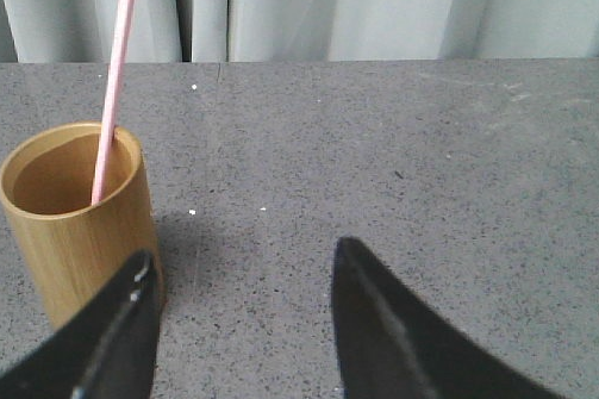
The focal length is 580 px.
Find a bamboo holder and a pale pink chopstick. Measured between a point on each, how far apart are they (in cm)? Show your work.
Bamboo holder: pixel (73, 242), depth ≈ 30.9 cm
Pale pink chopstick: pixel (126, 1), depth ≈ 34.3 cm
Offset in the image plane ≈ 13.5 cm
Depth offset = 34.3 - 30.9 = 3.4 cm
Distance = sqrt(offset in the image plane^2 + depth offset^2) = sqrt(13.5^2 + 3.4^2) = 13.9 cm
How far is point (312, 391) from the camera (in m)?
0.36
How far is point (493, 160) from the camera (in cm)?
52.2
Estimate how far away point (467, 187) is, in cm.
49.5
